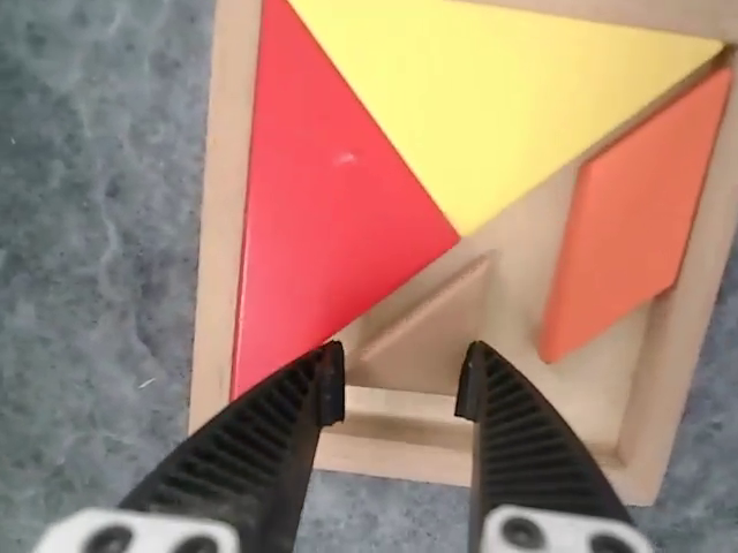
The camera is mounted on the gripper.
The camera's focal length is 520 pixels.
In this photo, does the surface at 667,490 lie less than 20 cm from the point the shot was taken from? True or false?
True
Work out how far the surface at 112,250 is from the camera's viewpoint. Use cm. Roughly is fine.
I'd estimate 13 cm.
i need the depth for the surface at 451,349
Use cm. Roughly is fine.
About 13 cm from the camera.
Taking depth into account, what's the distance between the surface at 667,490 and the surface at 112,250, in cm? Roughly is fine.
Roughly 16 cm in a straight line.
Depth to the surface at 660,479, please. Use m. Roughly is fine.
I'd estimate 0.13 m.
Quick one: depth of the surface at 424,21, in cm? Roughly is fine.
It's roughly 11 cm from the lens.
